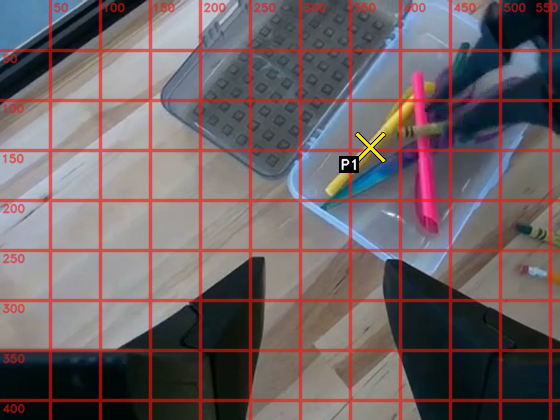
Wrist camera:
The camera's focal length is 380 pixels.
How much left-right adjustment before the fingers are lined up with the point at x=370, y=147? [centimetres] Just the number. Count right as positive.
5.1
